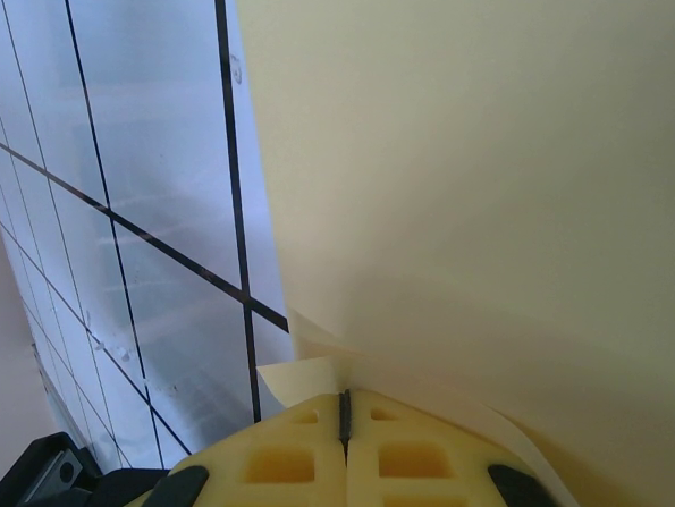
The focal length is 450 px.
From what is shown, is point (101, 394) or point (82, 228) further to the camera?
point (101, 394)

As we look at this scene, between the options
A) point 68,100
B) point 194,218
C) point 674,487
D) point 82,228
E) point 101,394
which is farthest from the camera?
point 101,394

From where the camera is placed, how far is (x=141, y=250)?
6.57 inches

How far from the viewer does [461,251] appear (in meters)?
0.07

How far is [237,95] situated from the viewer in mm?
94

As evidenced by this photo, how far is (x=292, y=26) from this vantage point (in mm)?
77

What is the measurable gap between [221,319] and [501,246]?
93 mm

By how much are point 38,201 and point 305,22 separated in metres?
0.29

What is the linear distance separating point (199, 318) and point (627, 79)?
0.427 feet

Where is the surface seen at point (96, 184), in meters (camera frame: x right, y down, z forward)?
(-0.100, -0.029, 0.186)

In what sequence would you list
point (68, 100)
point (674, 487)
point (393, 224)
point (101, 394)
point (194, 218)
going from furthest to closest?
point (101, 394)
point (68, 100)
point (194, 218)
point (393, 224)
point (674, 487)

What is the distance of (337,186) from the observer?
0.263ft

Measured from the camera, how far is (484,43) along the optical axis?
0.05m

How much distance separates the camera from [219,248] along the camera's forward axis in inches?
4.74

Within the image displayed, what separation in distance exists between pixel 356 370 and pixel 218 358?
0.07 m

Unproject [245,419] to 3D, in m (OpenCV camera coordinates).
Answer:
(-0.029, 0.052, 0.140)

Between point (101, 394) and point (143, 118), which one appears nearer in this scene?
point (143, 118)

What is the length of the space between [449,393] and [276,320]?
0.160ft

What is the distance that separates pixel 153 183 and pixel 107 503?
0.298 ft

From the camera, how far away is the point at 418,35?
0.198 ft

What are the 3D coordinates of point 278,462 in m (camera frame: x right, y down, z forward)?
(-0.009, 0.033, 0.072)

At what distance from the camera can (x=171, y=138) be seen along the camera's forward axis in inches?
4.84
